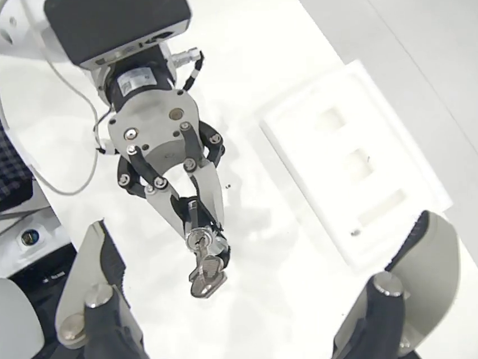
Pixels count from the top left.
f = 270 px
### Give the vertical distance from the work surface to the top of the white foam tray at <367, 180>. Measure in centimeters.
3.6

